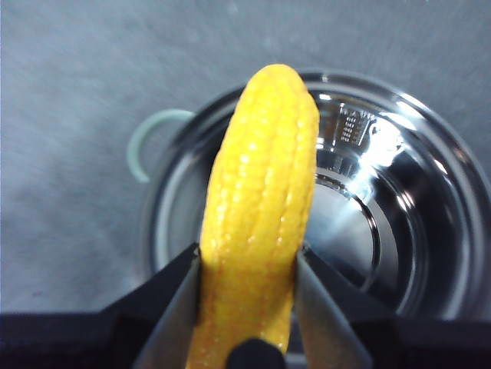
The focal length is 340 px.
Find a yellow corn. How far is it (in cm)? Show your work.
Position in the image: (261, 181)
Endpoints: (205, 212), (304, 226)
Size in pixels = √((304 - 205)² + (226 - 212)²) = 100 px
True size ≈ 3.3 cm
Distance from the camera = focal length × true size / size in pixels = 340 × 3.3 / 100 = 11.2 cm
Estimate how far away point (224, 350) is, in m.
0.113
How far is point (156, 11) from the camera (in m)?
0.492
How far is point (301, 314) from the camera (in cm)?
11.4
